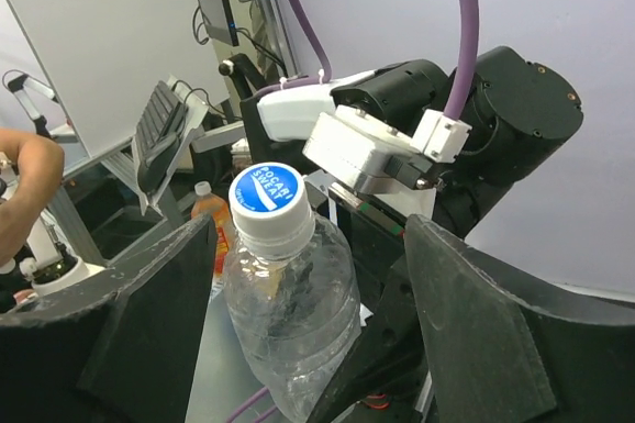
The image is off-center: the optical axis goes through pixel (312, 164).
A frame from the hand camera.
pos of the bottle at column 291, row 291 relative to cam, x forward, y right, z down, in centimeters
17.9, -0.8, 5.3
